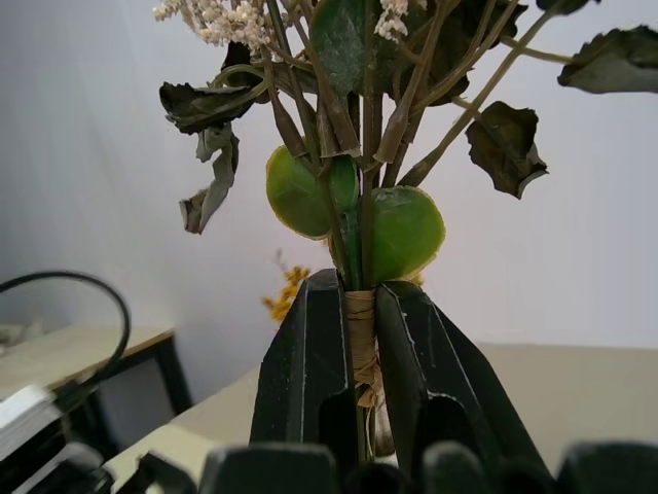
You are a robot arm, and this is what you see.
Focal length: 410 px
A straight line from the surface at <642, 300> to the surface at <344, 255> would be 64.7 cm long.
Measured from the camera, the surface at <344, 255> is 9.8 cm away.
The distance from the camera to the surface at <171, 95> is 10.8 cm.
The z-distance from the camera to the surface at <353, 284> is 9.8 cm.
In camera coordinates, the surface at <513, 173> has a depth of 11.8 cm.
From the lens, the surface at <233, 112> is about 10.2 cm away.
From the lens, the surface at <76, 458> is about 21.8 cm away.
